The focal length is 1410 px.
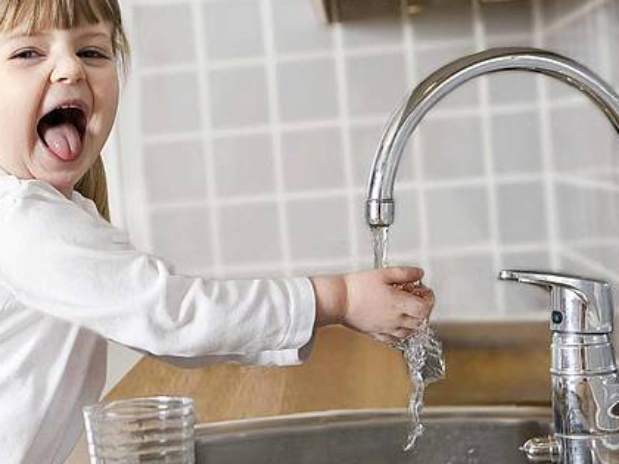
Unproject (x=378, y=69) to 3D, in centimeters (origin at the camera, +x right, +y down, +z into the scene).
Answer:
(11, -25, 220)

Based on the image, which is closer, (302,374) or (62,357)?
(62,357)

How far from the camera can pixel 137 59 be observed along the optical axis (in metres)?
2.21

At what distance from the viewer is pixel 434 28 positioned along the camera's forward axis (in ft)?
7.19

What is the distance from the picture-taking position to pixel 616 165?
63.0 inches

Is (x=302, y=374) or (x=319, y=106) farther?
(x=319, y=106)

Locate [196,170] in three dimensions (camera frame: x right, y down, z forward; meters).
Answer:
(-0.18, -0.10, 2.23)

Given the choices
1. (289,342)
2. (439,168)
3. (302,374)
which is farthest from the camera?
(439,168)

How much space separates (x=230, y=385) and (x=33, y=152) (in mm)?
660

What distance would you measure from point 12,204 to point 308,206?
3.82ft

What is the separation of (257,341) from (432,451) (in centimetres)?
52

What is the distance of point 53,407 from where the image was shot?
42.9 inches

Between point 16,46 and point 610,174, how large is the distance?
77 centimetres

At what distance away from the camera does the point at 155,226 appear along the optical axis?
2.24 m

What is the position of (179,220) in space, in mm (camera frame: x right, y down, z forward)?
(-208, -19, 2236)

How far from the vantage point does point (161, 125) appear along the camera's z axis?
223 centimetres

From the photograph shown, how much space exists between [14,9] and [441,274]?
1.17m

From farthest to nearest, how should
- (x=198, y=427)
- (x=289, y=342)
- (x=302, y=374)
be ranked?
(x=302, y=374), (x=198, y=427), (x=289, y=342)

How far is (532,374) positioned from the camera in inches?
69.7

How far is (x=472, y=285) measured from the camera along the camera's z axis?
7.27 ft

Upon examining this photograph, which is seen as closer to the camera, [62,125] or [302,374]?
[62,125]

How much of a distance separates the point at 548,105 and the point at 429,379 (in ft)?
3.71

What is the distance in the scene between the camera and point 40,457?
1098mm
